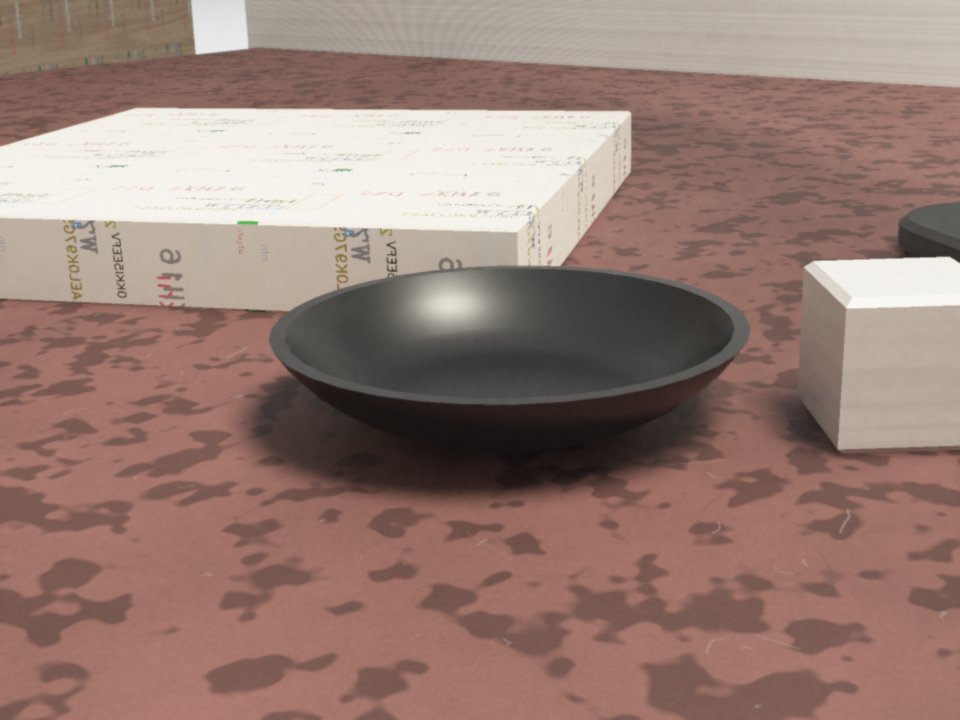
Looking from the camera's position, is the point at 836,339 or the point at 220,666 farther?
the point at 836,339

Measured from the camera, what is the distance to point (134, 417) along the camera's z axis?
0.882 ft

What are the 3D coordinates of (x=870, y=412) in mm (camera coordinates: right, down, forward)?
(69, 9, 237)

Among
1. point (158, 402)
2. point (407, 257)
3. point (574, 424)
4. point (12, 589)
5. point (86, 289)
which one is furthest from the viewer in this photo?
point (86, 289)

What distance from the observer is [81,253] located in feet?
1.138

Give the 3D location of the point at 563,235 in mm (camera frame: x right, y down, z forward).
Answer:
(24, -35, 378)

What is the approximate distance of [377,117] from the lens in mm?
508

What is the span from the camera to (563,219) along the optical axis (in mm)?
377

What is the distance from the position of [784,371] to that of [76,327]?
0.172m

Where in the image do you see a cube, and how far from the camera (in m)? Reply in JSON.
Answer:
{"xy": [882, 353], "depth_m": 0.234}

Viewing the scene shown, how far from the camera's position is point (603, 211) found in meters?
0.448

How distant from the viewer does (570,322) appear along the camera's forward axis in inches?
11.58

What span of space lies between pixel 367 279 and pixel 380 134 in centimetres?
14.8

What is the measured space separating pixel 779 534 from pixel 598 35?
71.8cm

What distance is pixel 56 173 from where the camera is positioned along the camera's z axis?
0.407 m

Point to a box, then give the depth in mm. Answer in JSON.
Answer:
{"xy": [294, 201], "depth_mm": 356}

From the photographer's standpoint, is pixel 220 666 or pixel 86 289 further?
pixel 86 289

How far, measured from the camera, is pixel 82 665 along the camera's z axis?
0.585 feet

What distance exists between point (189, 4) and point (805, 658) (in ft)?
17.363
